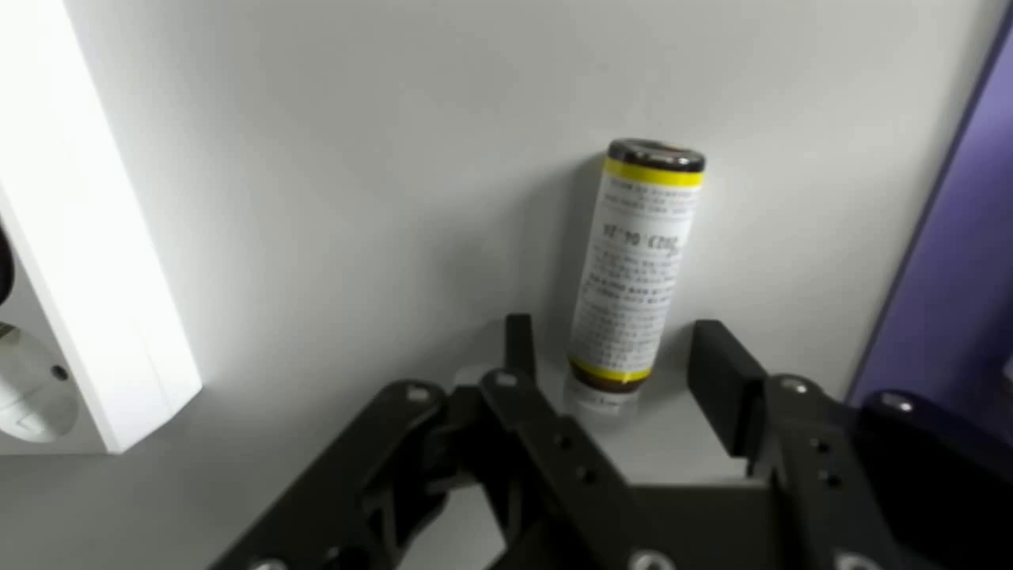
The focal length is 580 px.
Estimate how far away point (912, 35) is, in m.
0.132
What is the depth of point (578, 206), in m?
0.158
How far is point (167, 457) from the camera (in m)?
0.218
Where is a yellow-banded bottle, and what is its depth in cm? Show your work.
Position in the image: (637, 269)
Edges: (583, 267), (673, 287)
Span in the image = sqrt((673 - 583)**2 + (287 - 267)**2) = 92 px
Physical span ~ 2.3 cm
Distance from the camera = focal length * physical span / span in the image = 580 * 2.3 / 92 = 14.5 cm
